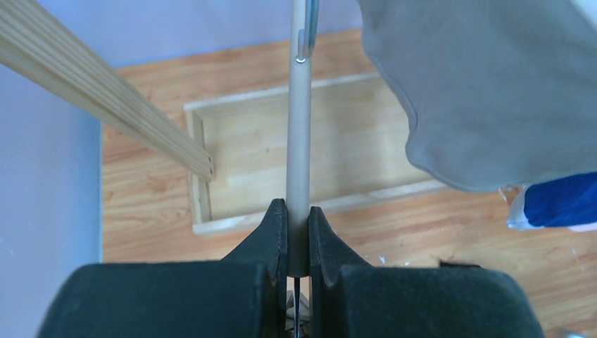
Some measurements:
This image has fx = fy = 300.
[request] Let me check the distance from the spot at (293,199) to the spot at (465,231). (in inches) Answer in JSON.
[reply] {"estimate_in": 19.8}
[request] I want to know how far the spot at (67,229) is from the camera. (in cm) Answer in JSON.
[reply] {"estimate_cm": 49.3}
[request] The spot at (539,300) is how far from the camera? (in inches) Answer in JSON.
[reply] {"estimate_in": 19.6}
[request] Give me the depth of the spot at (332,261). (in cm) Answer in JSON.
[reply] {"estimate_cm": 7.9}
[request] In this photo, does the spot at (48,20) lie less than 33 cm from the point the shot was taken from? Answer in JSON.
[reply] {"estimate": true}
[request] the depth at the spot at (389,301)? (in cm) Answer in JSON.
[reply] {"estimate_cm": 3.2}
